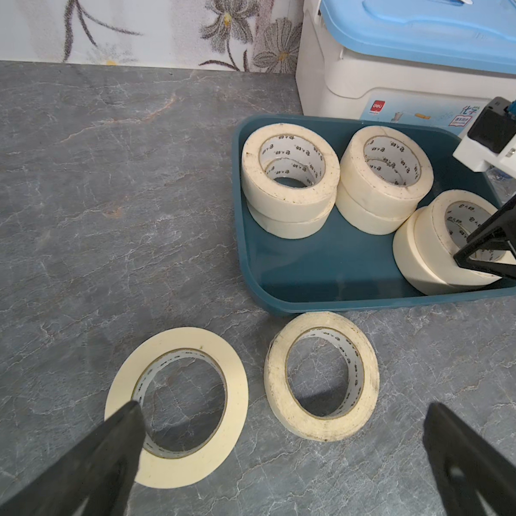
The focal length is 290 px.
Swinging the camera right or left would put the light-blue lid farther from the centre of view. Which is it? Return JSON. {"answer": "left"}
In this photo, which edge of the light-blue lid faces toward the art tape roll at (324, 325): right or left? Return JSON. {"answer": "left"}
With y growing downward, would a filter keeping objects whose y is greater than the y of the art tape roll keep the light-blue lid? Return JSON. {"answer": "no"}
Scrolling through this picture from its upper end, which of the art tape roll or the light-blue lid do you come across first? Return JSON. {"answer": "the light-blue lid"}
